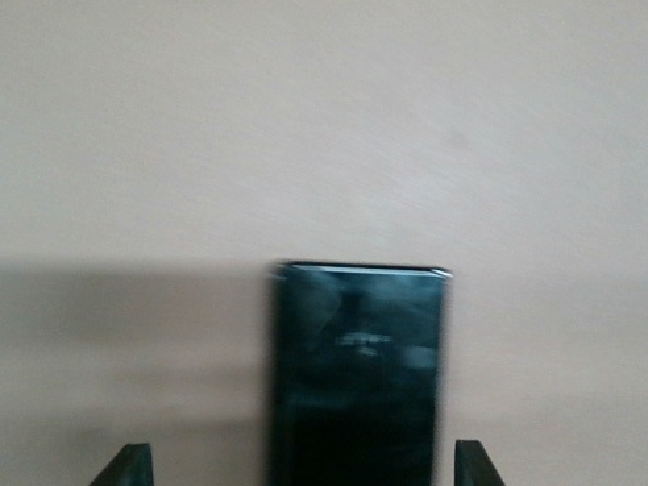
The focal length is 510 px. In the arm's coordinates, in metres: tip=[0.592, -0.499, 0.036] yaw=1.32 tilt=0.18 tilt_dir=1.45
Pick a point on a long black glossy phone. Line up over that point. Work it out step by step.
Long black glossy phone: at (356, 328)
Where the gripper would land: (292, 397)
Offset right in the picture ≈ 0.028 m
Offset up in the picture ≈ 0.028 m
Picture right, in the arm's axes = (cos(yaw), sin(yaw)) = (cos(1.32), sin(1.32)) = (0.248, 0.969)
Picture up, in the arm's axes = (-sin(yaw), cos(yaw)) = (-0.969, 0.248)
Move = offset right * picture right + offset up * picture up = 0.028 * (0.248, 0.969) + 0.028 * (-0.969, 0.248) = (-0.020, 0.034) m
Goal = tip + move = (0.592, -0.499) + (-0.020, 0.034) = (0.572, -0.465) m
Length of the move = sqrt((-0.020)^2 + 0.034^2) = 0.039 m
Lined up already (within 0.02 m)? 0.039 >= 0.02, so no
